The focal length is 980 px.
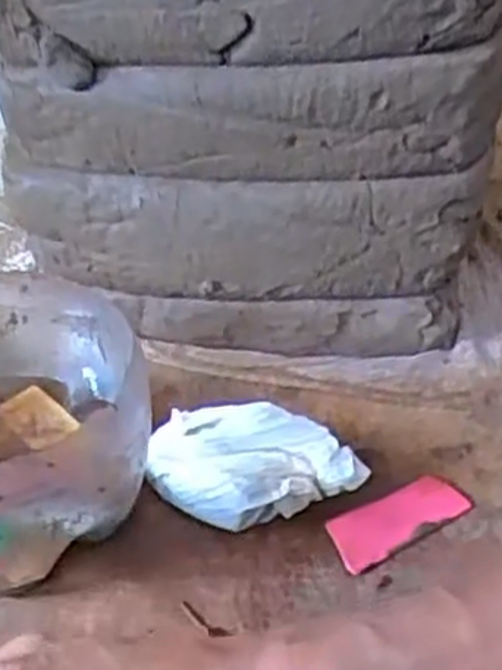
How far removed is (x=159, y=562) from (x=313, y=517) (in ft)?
0.37

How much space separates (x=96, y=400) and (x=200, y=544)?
0.16 meters

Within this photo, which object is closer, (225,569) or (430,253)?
(225,569)

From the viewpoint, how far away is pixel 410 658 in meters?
0.33

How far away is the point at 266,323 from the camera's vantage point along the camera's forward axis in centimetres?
84.1

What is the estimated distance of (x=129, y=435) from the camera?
62.1 centimetres

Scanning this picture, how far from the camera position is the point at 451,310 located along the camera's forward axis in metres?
0.85

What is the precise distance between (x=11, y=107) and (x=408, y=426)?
402mm

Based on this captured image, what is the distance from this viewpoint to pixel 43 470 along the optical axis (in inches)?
22.56

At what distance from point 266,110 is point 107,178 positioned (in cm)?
14.7

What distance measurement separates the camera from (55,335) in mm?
771

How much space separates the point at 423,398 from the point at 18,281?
0.34 meters

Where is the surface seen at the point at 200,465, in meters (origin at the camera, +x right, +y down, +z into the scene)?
(-0.035, 0.091, 0.677)

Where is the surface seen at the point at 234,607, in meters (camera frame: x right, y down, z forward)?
(-0.011, 0.180, 0.635)

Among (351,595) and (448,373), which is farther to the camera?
(448,373)

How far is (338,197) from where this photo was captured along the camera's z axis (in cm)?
76.4

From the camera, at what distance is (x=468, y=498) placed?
0.71 m

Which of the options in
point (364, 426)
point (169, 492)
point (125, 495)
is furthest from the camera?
point (364, 426)

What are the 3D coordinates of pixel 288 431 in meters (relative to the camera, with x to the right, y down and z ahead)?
(0.026, 0.068, 0.686)

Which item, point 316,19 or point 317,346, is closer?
point 316,19

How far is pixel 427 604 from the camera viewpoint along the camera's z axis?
34.2 centimetres

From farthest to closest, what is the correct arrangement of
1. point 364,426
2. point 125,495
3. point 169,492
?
point 364,426, point 169,492, point 125,495

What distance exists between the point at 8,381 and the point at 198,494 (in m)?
0.20
